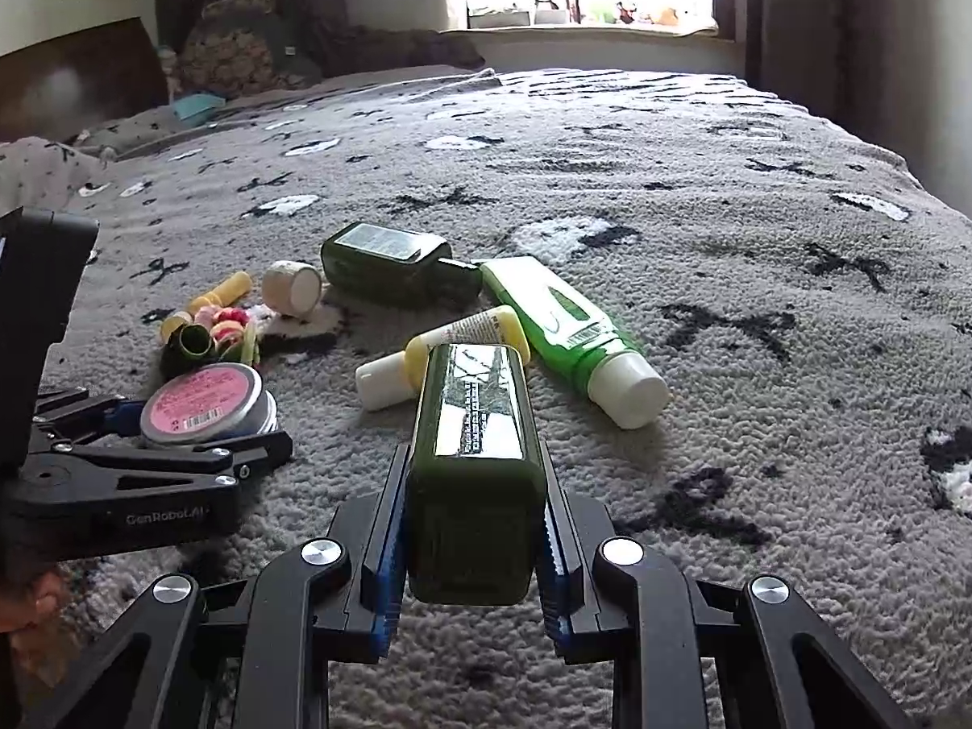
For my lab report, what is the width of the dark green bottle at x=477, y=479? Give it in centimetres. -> 2.5 cm
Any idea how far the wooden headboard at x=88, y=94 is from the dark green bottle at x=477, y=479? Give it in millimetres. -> 1819 mm
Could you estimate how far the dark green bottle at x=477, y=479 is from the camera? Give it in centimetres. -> 8.5 cm
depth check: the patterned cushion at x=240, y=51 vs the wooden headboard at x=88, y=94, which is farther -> the patterned cushion
